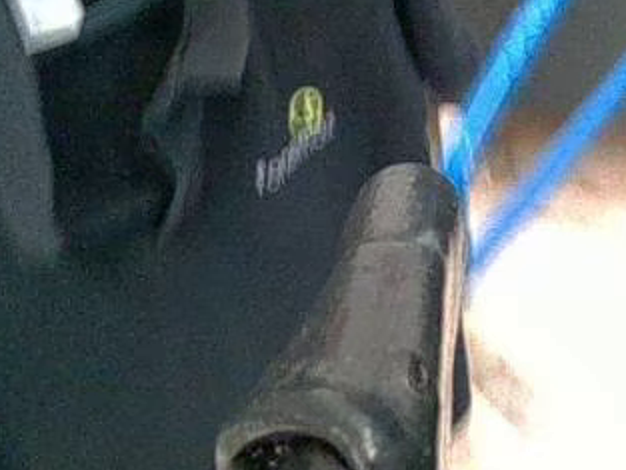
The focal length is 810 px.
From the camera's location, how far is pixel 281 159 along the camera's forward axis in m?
0.438

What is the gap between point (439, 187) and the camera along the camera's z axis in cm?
9.2

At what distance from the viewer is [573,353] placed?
998mm

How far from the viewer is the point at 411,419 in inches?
2.45

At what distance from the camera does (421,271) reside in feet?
0.238

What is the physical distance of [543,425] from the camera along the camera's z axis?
0.938 meters

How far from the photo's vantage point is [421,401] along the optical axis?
0.206ft

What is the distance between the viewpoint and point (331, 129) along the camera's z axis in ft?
1.517
